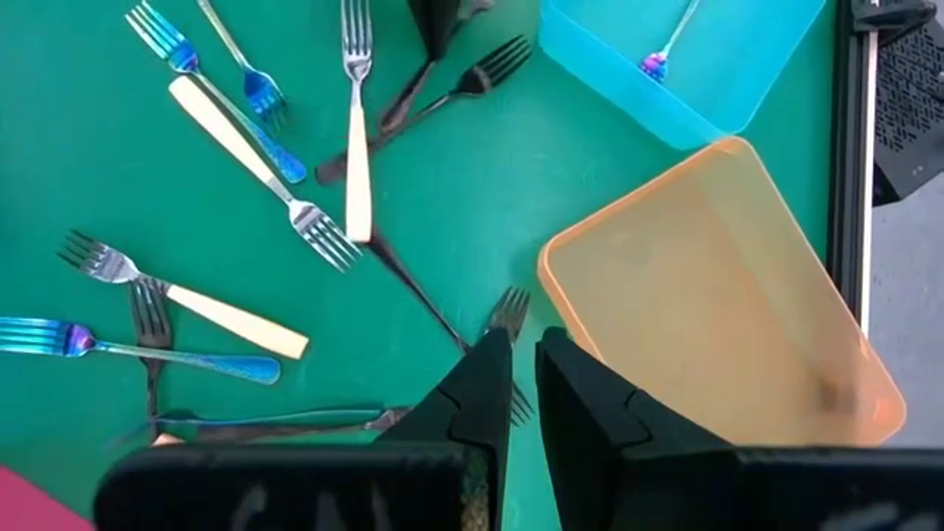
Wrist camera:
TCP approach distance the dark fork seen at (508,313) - 268 mm
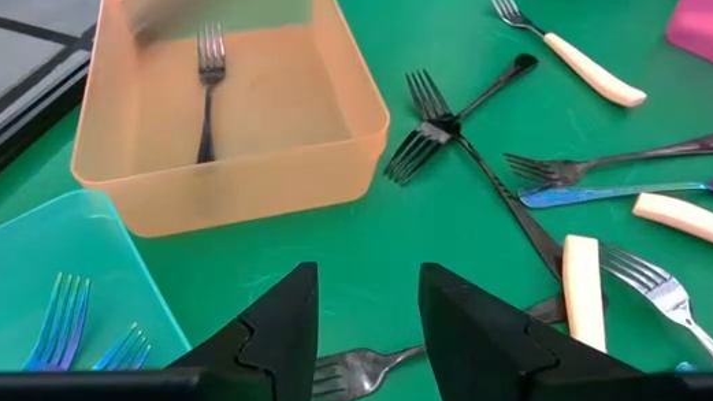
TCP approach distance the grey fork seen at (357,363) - 102 mm
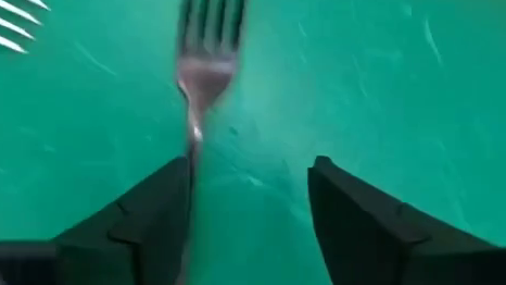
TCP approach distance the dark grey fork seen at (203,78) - 48 mm
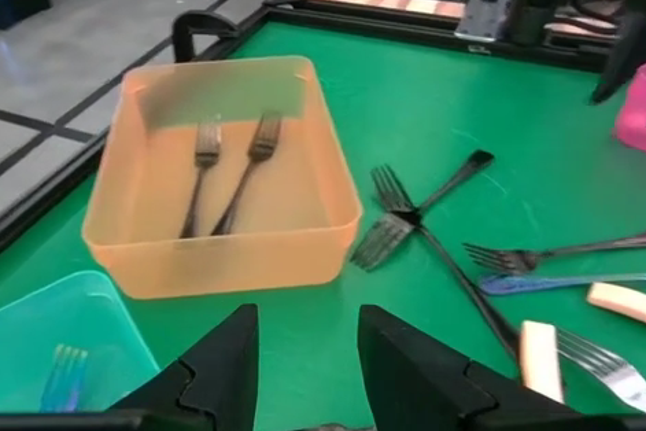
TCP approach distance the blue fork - 139 mm
